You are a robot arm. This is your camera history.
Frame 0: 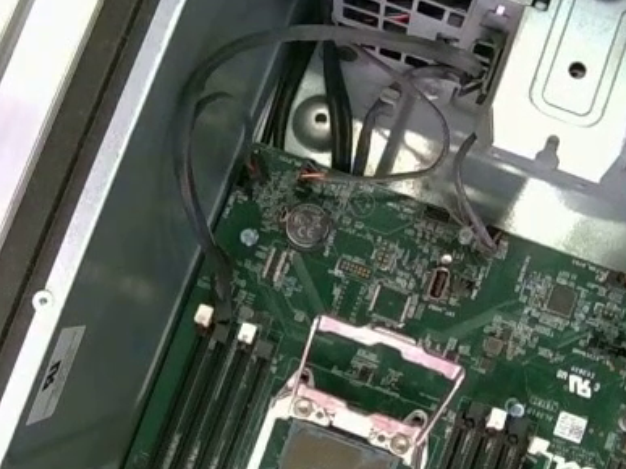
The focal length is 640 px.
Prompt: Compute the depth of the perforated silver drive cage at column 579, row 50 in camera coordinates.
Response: I'd say 0.222m.

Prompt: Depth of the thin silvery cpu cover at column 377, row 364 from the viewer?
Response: The thin silvery cpu cover at column 377, row 364 sits about 0.291m away.

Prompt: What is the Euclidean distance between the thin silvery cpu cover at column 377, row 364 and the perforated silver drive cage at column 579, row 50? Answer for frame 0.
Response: My estimate is 0.156m.

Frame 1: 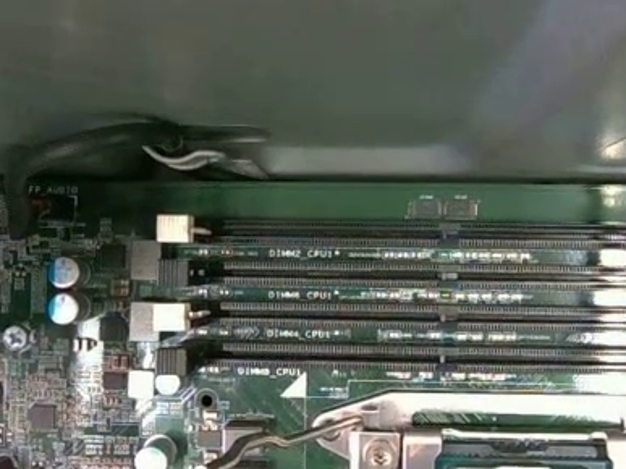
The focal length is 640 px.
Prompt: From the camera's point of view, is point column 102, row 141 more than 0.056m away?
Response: yep

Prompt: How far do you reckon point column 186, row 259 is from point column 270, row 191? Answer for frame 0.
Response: 0.052m or so.

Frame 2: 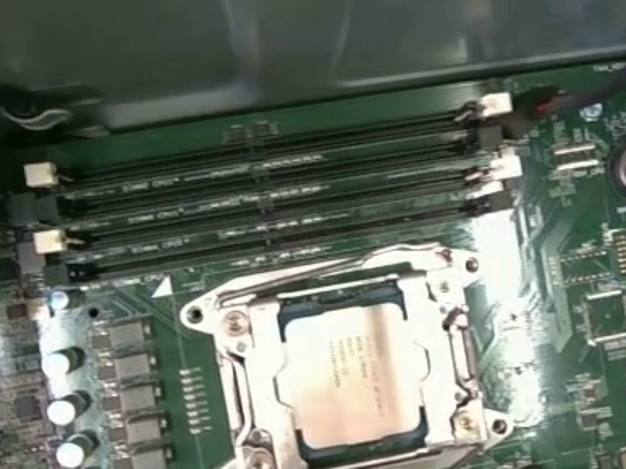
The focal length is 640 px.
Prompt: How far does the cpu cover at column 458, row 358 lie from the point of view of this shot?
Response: The cpu cover at column 458, row 358 sits about 0.209m away.

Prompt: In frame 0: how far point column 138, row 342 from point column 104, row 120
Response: About 0.126m apart.

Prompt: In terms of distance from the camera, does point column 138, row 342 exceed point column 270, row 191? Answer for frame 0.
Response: nope

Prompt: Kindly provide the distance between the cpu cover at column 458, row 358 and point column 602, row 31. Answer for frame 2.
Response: Roughly 0.113m.

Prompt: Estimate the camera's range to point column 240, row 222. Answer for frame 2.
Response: Close to 0.212m.

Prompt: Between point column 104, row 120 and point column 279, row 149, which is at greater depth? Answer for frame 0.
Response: Point column 279, row 149 sits farther back.

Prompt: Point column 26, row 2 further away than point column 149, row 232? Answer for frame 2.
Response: nope

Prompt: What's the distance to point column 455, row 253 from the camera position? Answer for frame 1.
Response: The depth is 0.159m.

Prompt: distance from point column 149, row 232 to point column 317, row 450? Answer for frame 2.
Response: 0.090m or so.

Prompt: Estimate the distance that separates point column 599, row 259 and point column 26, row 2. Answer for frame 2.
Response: approx 0.189m

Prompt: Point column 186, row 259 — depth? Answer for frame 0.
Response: 0.284m from the camera.

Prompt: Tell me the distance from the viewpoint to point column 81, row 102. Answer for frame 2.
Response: That's 0.195m.

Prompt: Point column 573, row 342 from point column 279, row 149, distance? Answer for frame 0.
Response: About 0.165m, straight-line.

